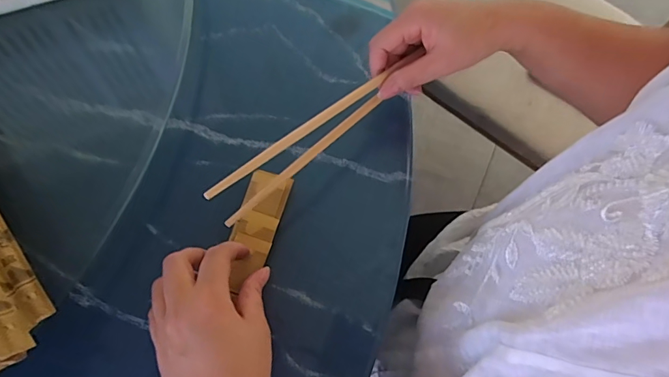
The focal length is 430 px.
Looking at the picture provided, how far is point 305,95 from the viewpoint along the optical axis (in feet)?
1.390

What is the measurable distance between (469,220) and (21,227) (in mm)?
443

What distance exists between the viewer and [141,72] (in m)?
0.526

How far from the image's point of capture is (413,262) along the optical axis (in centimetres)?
51.4

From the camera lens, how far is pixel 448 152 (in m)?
1.249

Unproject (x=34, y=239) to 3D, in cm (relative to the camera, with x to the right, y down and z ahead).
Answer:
(-25.3, 4.3, 36.5)

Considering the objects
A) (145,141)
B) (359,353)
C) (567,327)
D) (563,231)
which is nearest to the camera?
(567,327)

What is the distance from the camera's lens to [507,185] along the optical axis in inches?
48.54

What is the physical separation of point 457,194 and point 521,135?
46.1cm

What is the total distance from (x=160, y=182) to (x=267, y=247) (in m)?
0.119

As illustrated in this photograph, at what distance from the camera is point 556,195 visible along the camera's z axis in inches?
10.76

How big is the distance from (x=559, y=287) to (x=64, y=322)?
38.9cm

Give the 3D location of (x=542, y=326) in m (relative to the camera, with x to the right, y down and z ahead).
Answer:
(0.106, 0.070, 0.220)

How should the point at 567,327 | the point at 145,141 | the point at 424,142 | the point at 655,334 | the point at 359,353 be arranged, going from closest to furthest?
the point at 655,334 < the point at 567,327 < the point at 359,353 < the point at 145,141 < the point at 424,142

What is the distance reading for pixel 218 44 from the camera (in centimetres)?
44.7

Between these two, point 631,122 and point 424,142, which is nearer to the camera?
point 631,122

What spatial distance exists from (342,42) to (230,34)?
11.6 centimetres

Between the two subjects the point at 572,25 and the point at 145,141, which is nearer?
the point at 572,25

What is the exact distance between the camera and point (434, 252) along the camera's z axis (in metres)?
0.487

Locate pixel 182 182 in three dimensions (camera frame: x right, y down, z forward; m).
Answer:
(-0.135, -0.005, 0.385)

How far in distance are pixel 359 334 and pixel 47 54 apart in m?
0.434

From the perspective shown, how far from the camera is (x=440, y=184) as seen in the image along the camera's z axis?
1.219 m

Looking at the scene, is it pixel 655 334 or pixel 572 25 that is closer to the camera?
pixel 655 334
